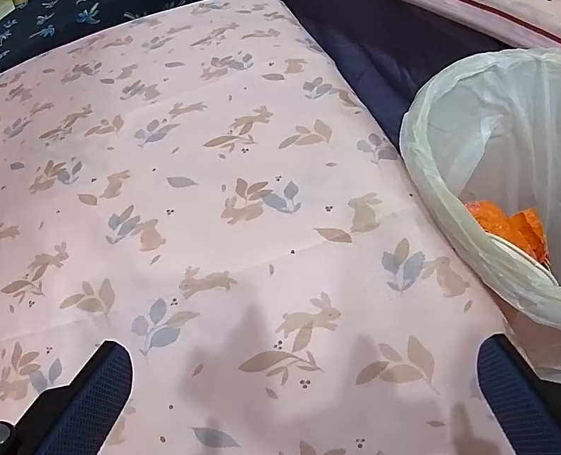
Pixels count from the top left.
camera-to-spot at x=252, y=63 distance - 33.9 cm
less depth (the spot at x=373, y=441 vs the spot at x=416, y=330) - The spot at x=373, y=441
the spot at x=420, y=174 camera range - 22.4 cm
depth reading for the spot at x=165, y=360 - 19.5 cm
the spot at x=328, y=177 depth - 25.1 cm
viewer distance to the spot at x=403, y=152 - 24.3 cm
